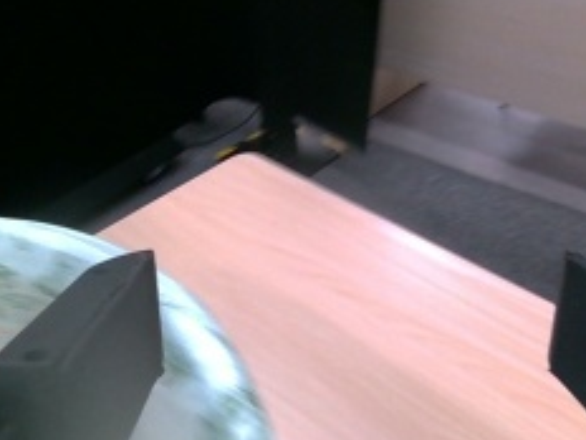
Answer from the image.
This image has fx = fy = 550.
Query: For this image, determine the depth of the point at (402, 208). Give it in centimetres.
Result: 165.6
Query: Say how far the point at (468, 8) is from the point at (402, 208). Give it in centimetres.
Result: 58.8
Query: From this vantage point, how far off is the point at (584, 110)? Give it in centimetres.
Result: 146.4
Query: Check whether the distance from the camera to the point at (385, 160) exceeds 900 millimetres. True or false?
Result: true
